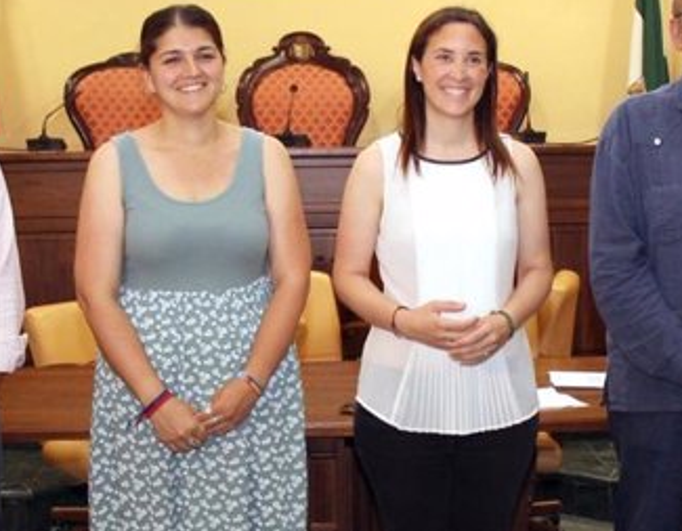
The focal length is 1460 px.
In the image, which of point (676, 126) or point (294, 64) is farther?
point (294, 64)

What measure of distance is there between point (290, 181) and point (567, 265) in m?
4.22

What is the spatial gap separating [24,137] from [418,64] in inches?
215

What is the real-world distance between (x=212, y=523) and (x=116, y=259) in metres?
0.53

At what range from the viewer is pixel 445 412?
8.65 feet

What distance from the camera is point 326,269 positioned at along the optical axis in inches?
259

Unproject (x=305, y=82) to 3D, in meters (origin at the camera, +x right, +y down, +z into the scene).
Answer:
(-0.17, -0.89, 7.19)

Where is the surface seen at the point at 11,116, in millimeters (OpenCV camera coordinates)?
(-1735, -782, 7835)

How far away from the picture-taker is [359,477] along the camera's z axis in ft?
10.5

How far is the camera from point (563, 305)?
178 inches

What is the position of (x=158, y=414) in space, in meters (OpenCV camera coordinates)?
(-0.33, 0.27, 2.63)

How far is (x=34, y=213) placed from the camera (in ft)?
21.8

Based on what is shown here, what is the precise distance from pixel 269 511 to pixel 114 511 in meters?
0.29

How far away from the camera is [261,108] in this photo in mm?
7191

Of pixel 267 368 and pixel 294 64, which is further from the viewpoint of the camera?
pixel 294 64

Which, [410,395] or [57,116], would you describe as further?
[57,116]

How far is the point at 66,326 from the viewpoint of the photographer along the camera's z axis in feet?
14.5

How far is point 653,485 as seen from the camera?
2811 millimetres

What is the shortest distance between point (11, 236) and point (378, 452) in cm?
77

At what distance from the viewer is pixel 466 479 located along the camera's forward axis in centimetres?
268

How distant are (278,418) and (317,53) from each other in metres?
4.73
